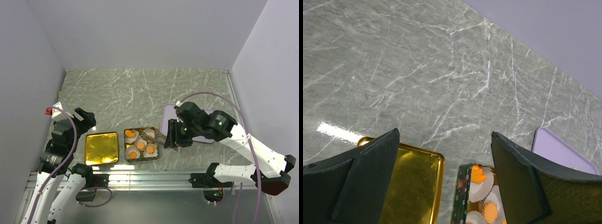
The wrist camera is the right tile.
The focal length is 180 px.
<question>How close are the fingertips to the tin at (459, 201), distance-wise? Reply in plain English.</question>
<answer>The gap between the jaw tips and the tin at (459, 201) is about 26.7 centimetres.</answer>
